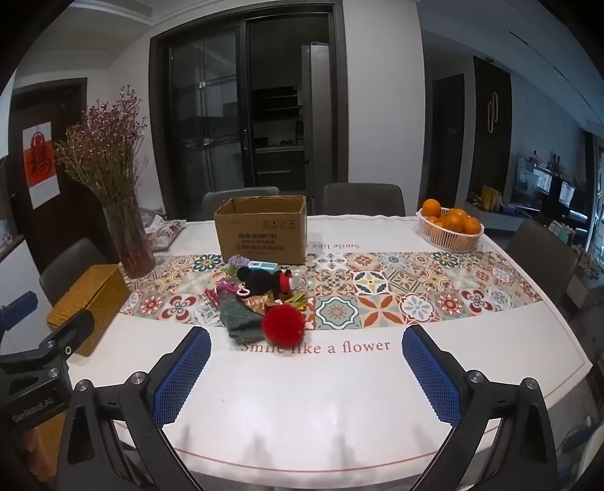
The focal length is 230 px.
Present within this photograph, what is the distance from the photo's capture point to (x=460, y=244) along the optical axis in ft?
2.088

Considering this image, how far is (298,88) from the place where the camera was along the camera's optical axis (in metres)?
2.871

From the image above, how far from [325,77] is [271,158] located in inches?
80.47

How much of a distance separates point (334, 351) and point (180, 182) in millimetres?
1989

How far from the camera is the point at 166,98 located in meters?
1.338

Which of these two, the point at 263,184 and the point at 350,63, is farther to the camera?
the point at 263,184

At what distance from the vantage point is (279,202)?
26.91 inches

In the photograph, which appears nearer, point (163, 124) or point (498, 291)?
point (498, 291)

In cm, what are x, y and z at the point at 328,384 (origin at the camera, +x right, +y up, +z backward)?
(3.8, -20.0, -33.7)

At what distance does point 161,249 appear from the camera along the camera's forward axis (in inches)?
28.60

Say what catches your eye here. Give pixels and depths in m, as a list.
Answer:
- red pompom (283, 326): 0.387 m
- black plush (264, 281): 0.487 m
- table (340, 412): 0.294 m
- open box (261, 230): 0.580 m
- green cloth (242, 321): 0.406 m

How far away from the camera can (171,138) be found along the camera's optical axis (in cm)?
154.7

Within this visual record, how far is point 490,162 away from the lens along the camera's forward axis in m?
2.048

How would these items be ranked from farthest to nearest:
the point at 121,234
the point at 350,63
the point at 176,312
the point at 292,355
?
the point at 350,63
the point at 121,234
the point at 176,312
the point at 292,355

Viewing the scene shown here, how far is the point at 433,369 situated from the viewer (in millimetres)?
75

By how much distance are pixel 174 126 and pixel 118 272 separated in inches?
64.87

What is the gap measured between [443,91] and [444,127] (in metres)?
0.553

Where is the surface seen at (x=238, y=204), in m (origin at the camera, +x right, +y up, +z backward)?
(-0.209, 0.176, -0.696)
